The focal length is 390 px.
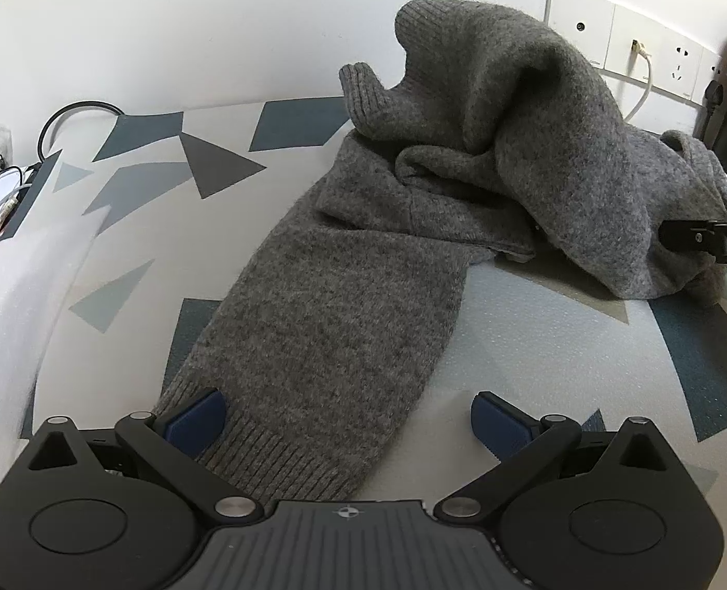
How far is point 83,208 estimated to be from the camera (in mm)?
254

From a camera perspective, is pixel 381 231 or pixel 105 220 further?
pixel 105 220

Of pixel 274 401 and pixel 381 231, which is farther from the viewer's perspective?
pixel 381 231

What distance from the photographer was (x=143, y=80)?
12.75 inches

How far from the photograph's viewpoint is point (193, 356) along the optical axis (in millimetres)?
155

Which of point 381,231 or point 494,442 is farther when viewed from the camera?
point 381,231

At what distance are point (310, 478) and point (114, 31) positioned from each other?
446 mm

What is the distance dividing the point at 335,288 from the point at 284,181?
11.5cm

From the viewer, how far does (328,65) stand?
34.0 cm

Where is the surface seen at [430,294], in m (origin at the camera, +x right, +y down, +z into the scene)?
(0.031, 0.000, 0.178)

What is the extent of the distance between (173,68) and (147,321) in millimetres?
303

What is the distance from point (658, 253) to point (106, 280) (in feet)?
1.095

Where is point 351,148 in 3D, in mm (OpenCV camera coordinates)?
(-6, -85, 213)

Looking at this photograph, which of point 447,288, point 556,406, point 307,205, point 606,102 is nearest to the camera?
point 606,102

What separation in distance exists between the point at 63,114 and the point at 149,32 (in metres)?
0.154

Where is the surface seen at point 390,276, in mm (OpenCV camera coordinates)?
(13, -9, 184)

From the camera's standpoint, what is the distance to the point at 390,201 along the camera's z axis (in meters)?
0.197

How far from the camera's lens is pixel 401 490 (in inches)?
5.15

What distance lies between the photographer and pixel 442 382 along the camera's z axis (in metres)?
0.160

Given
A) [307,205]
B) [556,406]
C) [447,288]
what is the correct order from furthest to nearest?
[307,205] → [447,288] → [556,406]

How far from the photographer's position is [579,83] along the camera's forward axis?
10.9 centimetres

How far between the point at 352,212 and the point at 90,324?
0.162 m

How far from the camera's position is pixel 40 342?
169 mm
